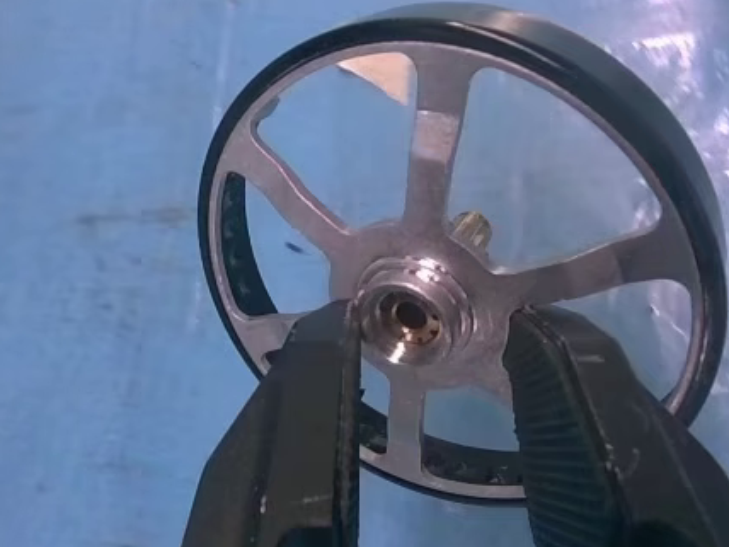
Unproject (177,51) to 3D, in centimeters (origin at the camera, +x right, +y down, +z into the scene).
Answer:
(-6.8, -8.1, 24.1)

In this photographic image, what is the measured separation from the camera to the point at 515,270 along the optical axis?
0.10 metres

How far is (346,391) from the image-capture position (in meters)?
0.07

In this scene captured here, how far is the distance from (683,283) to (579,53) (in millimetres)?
35

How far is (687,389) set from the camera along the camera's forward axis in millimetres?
97

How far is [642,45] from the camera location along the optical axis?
0.577 feet

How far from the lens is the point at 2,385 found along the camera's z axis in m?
0.24

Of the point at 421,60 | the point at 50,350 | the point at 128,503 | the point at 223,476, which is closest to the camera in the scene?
the point at 223,476

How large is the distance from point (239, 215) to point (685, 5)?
135mm

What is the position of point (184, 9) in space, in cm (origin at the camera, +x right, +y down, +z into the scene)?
(-6.7, -9.8, 24.4)

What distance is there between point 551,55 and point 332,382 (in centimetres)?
4.9

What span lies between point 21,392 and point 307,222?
0.18 m

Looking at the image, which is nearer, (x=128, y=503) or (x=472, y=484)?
(x=472, y=484)

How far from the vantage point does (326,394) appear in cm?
7.5

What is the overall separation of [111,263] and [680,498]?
21.1 centimetres

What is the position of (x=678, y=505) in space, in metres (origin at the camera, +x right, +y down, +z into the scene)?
(0.029, 0.021, 0.061)

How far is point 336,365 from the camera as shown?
0.08 meters

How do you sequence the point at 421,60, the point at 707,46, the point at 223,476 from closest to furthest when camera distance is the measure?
the point at 223,476 → the point at 421,60 → the point at 707,46

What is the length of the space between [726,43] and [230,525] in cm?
17.0

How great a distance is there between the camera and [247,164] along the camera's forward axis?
10.7 cm

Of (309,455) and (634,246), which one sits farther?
(634,246)

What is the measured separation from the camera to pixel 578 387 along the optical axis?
7.5cm

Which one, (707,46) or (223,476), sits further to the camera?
(707,46)
